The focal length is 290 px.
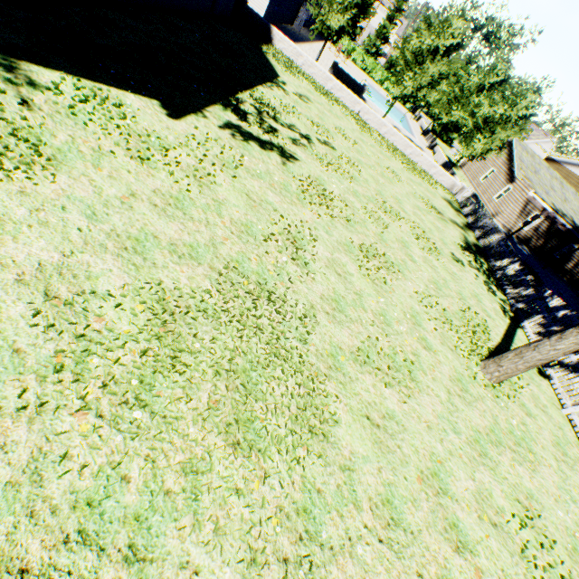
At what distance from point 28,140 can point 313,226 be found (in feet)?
19.7

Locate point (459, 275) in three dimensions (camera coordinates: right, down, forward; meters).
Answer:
(7.24, -0.60, 12.36)

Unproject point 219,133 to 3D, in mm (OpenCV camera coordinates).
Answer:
(-2028, -4515, 8375)

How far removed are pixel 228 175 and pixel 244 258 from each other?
2.75 metres

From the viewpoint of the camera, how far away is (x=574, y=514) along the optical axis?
6.73 m

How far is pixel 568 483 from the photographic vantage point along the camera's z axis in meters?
7.38

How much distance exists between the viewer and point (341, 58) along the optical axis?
39.3 meters

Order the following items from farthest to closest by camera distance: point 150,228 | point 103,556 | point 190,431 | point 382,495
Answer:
point 150,228, point 382,495, point 190,431, point 103,556

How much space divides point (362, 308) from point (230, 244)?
11.4 feet

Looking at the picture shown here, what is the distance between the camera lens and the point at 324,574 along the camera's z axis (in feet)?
11.2

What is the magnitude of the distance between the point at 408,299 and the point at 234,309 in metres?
5.75

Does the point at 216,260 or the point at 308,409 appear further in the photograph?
the point at 216,260

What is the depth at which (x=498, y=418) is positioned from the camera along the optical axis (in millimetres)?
7422

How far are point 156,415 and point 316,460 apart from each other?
7.58ft

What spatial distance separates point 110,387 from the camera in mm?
3363

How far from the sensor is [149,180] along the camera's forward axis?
571cm

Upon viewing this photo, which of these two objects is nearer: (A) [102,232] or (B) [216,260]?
(A) [102,232]

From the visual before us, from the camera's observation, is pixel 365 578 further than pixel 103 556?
Yes

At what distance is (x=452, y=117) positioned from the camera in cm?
2811

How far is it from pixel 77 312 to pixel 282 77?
57.6 feet

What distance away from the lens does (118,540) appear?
106 inches

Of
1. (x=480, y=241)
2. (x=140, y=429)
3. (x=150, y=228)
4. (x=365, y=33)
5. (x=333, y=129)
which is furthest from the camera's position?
(x=365, y=33)

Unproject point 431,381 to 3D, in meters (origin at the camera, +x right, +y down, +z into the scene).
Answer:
(3.32, 2.16, 6.80)
